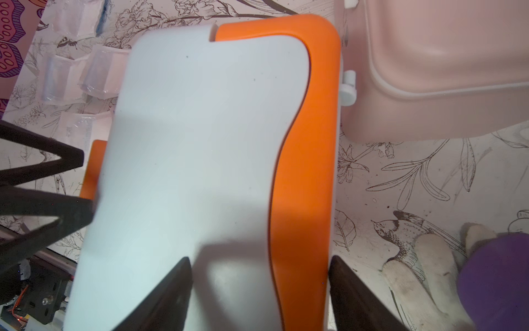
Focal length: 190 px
[request] Give the end-effector-frame move to the orange handle at (303, 143), all three parts. In cm, please.
[reply] Right by 2.1 centimetres, up by 5.4 centimetres and forward by 2.6 centimetres
